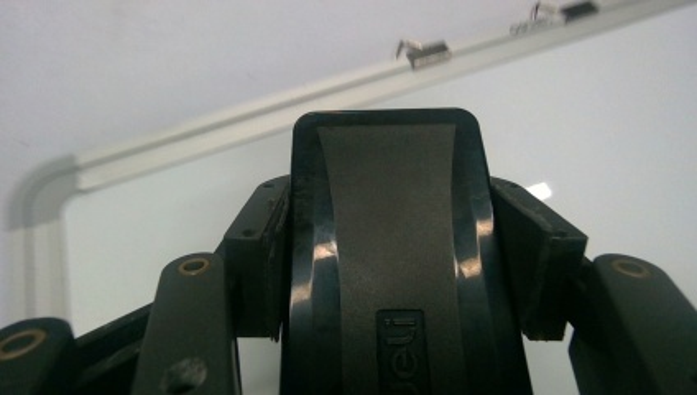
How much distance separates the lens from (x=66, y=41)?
0.18 metres

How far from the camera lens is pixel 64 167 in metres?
0.14

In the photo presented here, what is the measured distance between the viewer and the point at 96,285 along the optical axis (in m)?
0.12

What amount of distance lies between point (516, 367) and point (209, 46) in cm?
18.4

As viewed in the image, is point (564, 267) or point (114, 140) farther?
point (114, 140)

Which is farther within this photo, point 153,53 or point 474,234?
point 153,53

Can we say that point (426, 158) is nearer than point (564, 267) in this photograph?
No

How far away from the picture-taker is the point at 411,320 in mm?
70

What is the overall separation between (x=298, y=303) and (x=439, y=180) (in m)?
0.04

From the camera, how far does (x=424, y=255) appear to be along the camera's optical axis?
0.08 metres

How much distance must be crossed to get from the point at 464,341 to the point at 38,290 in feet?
0.46

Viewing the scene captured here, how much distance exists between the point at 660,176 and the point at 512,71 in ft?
0.24

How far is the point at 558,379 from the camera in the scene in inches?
4.43

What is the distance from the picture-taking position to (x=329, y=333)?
6.9 centimetres

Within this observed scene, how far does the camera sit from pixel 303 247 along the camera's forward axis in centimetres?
7.8

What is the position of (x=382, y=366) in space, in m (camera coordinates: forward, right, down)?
(0.067, 0.006, 0.032)

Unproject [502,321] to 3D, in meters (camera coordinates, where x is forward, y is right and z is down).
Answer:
(0.070, 0.030, 0.024)
